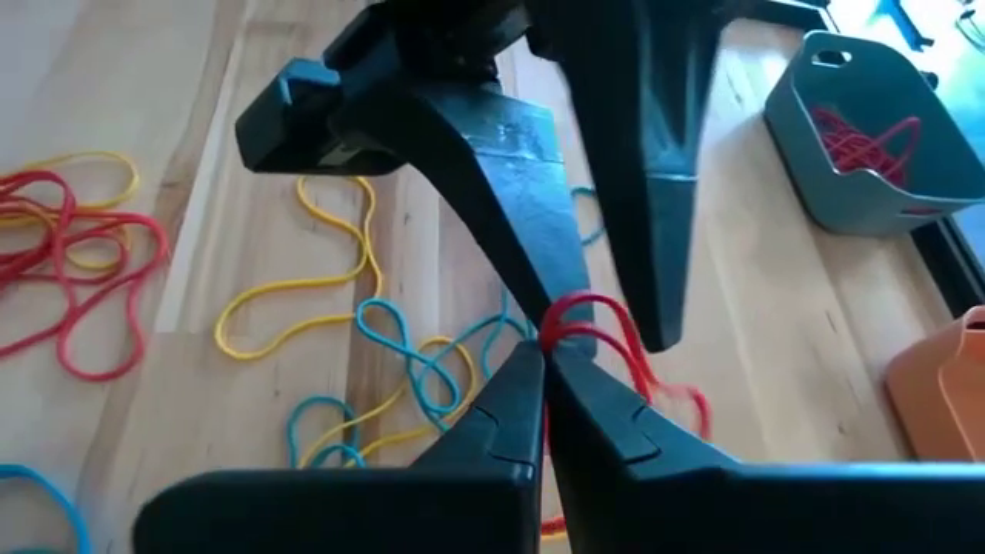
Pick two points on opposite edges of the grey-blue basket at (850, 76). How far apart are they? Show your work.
True size ≈ 16.4 cm
Edges: (816, 31), (914, 227)
Size in the image = √((914 - 816)² + (227 - 31)²) = 219 px
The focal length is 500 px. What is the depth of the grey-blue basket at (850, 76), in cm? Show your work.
Depth = focal length × true size / size in the image = 500 × 16.4 / 219 = 37.4 cm
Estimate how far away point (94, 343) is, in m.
0.217
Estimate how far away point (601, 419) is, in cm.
6.9
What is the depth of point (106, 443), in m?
0.201
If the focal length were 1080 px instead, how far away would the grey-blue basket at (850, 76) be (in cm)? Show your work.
Depth = focal length × true size / size in the image = 1080 × 16.4 / 219 = 80.9 cm
